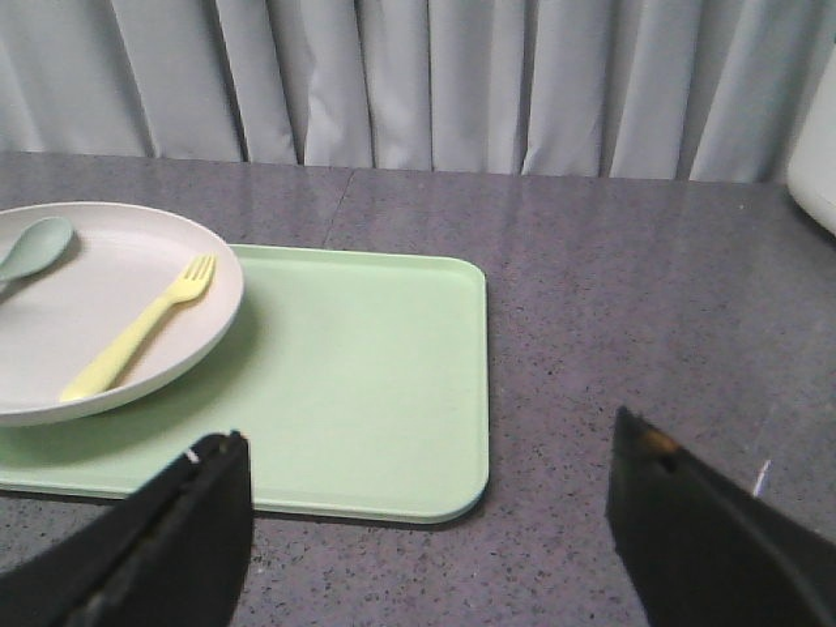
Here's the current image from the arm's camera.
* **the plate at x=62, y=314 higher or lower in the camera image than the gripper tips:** Higher.
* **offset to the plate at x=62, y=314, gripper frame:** 26.4 centimeters left, 10.7 centimeters down and 34.2 centimeters forward.
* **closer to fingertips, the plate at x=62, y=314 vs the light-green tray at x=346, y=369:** The light-green tray.
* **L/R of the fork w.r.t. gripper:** Left.
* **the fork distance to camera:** 41.3 centimeters.
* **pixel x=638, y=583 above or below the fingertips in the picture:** Below.
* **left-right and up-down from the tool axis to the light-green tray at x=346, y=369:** 5.0 centimeters left and 12.4 centimeters down.
